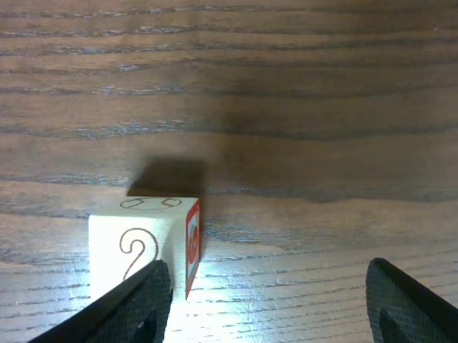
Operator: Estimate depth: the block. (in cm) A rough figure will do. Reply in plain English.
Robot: The block sits about 10 cm away.
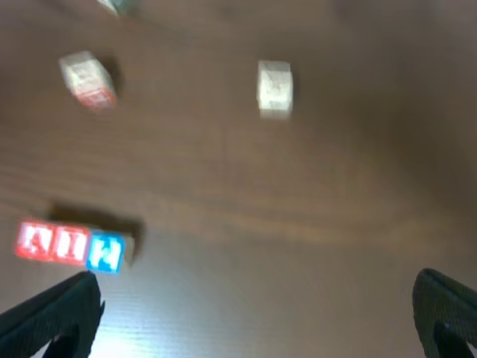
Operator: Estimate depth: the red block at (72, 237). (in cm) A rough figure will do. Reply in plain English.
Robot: The red block at (72, 237) sits about 28 cm away.
